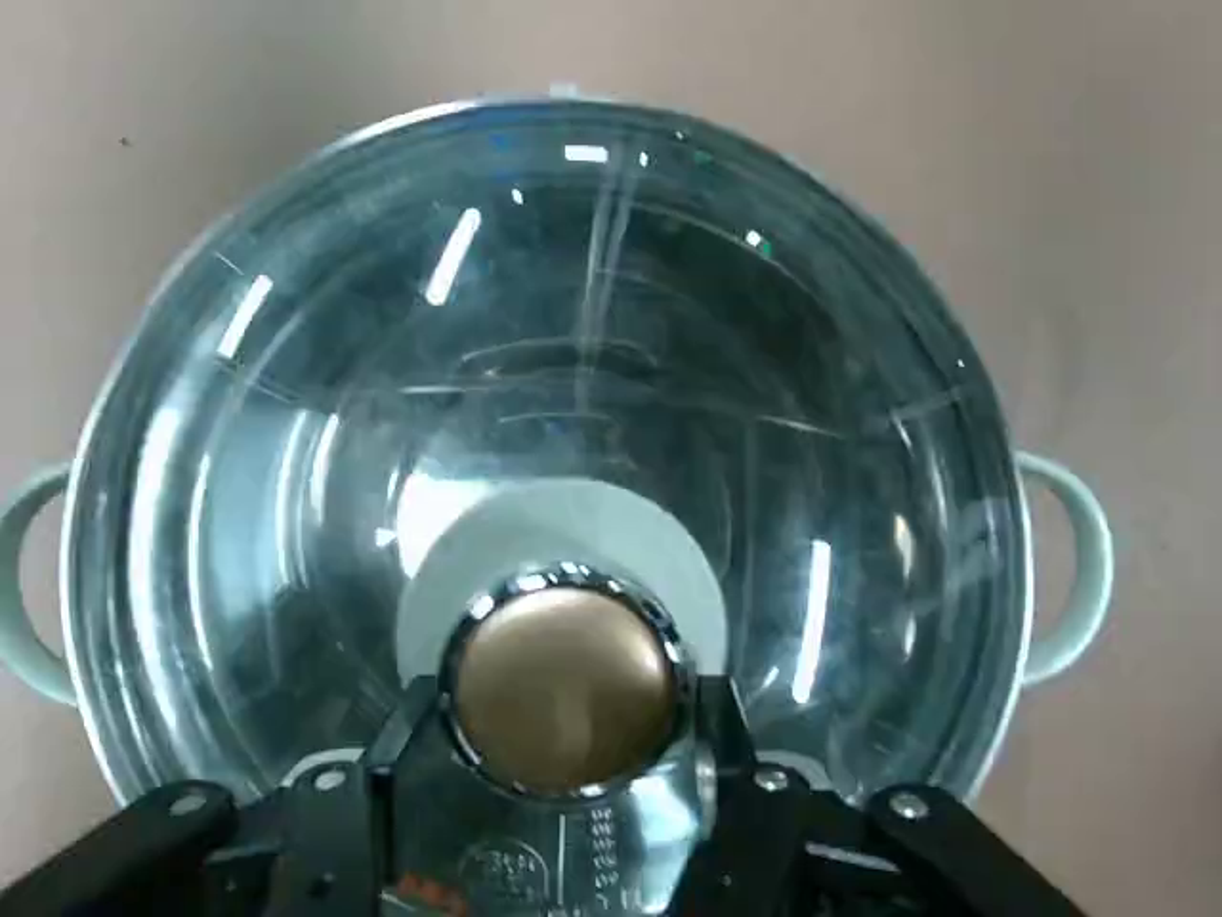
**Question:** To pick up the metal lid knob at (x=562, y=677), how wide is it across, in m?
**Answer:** 0.042 m

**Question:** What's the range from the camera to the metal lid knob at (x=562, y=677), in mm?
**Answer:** 137 mm

